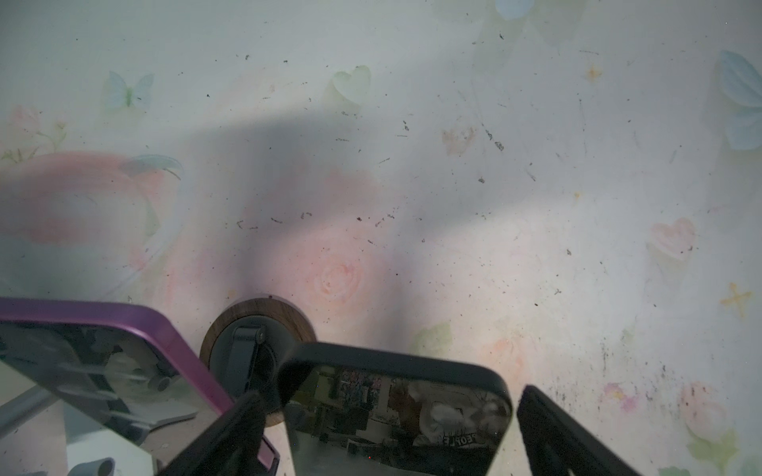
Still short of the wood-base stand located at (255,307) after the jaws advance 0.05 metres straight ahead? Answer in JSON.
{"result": true}
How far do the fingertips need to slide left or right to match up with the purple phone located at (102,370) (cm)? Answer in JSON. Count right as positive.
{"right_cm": -10.7}
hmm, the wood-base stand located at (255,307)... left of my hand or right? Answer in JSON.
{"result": "left"}
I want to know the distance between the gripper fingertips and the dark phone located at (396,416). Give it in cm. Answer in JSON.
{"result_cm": 1.9}
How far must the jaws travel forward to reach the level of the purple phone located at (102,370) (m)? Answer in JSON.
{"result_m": 0.007}
